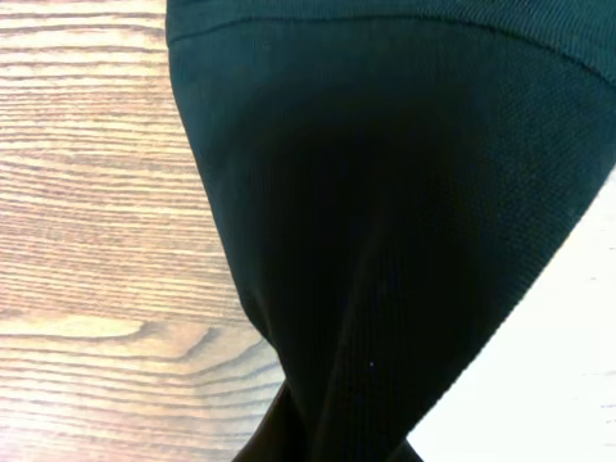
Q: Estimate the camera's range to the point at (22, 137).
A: 8.8 in.
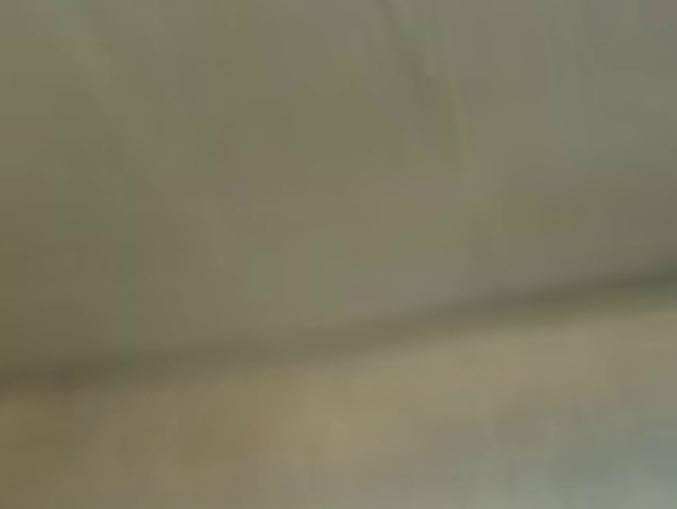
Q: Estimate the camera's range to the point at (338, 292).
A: 24.4 in.
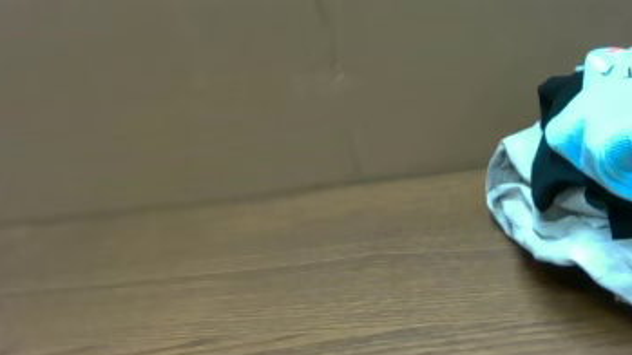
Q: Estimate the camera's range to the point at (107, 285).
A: 22.2 in.
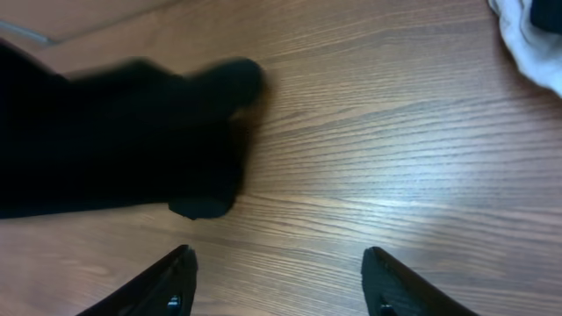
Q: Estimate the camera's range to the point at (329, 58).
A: 15.9 in.
